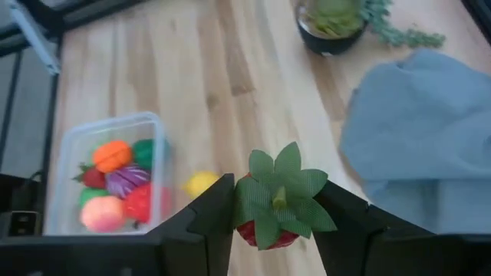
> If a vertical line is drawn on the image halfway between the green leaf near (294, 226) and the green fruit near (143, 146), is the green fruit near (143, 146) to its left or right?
left
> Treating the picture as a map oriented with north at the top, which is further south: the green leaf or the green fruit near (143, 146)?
the green leaf
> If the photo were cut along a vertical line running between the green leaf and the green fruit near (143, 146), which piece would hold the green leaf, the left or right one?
right
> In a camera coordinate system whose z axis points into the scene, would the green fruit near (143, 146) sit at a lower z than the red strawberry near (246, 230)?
no
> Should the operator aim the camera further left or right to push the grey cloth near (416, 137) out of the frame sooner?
left
